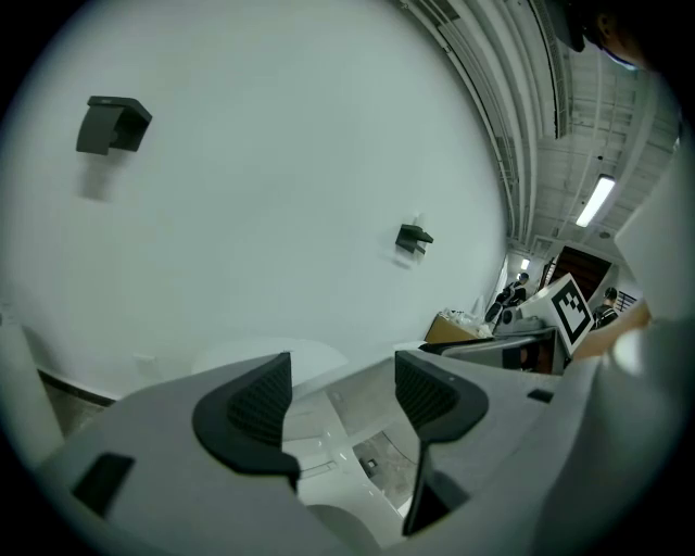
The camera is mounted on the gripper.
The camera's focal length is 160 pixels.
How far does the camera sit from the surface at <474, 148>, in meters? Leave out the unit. 0.974
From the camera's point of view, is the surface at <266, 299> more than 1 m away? nope
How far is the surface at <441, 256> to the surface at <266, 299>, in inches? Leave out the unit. 43.3
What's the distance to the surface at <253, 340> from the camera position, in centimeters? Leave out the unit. 34.1
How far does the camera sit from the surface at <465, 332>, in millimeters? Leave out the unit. 1119
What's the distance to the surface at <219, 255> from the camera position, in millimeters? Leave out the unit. 388
